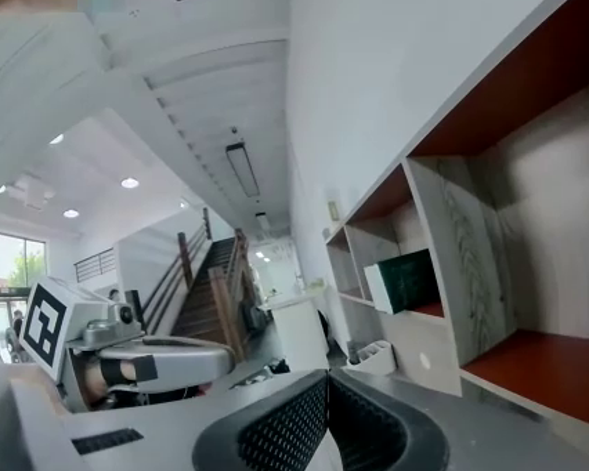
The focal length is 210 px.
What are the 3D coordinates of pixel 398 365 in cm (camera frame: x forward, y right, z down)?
(61.3, 37.1, 47.8)

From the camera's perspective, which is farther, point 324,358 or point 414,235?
point 324,358

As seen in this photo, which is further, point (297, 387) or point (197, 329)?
point (197, 329)

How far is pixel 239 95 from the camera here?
72.67 inches

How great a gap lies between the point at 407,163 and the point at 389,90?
321 millimetres

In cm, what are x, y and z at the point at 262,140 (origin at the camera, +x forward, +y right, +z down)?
(254.6, -42.0, -117.2)

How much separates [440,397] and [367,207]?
398 mm

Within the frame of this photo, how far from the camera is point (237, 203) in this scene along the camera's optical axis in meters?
4.031

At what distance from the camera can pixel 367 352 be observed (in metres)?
0.685

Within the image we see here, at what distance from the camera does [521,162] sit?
16.2cm

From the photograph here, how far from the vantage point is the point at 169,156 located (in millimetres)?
2315

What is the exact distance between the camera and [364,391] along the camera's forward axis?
0.226 ft

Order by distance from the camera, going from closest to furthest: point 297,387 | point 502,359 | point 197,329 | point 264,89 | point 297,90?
1. point 297,387
2. point 502,359
3. point 297,90
4. point 264,89
5. point 197,329

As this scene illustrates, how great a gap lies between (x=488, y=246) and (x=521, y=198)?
7.9 centimetres

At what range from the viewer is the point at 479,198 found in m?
0.217

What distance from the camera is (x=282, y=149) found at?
9.223 ft

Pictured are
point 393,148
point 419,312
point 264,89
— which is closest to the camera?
point 419,312

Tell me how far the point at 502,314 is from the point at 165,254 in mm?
4942

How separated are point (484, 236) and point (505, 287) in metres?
0.082

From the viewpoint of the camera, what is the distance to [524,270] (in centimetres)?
17.1

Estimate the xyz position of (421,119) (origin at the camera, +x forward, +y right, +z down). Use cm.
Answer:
(33.6, 23.1, -23.3)

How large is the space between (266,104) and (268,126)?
12.92 inches

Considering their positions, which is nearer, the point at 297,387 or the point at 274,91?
the point at 297,387
